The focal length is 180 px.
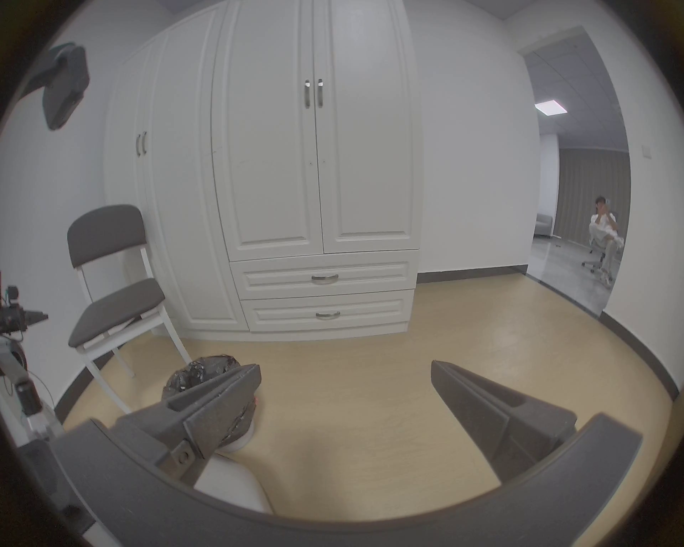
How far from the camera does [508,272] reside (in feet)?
4.933

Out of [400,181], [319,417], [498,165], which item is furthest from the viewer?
[498,165]

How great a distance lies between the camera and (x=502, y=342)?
2.431 feet

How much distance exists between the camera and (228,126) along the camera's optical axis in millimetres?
494

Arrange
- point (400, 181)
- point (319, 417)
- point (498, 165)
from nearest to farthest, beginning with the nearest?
point (319, 417), point (400, 181), point (498, 165)

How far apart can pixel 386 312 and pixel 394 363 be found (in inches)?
9.15

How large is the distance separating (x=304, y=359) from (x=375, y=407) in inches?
14.68

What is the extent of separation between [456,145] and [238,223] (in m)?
1.453

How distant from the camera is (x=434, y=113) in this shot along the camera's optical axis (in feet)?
3.026

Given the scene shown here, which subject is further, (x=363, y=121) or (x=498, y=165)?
(x=498, y=165)

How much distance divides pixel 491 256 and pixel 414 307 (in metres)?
0.995

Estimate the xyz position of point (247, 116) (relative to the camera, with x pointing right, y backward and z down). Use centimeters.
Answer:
(-34.0, -48.9, -56.5)

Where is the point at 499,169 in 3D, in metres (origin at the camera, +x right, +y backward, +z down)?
(1.267, -1.078, -0.842)

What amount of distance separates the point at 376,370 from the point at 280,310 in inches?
19.33

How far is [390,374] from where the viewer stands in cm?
68.4

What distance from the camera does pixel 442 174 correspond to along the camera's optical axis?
109.5 centimetres

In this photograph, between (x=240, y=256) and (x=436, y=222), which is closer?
(x=240, y=256)

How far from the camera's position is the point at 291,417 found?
1.723ft

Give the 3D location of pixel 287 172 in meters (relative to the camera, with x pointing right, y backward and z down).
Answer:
(-0.191, -0.590, -0.358)

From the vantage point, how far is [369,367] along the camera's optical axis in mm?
727

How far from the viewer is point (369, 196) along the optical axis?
64.2cm

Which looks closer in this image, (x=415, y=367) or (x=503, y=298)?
(x=415, y=367)

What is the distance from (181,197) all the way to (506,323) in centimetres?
177.7
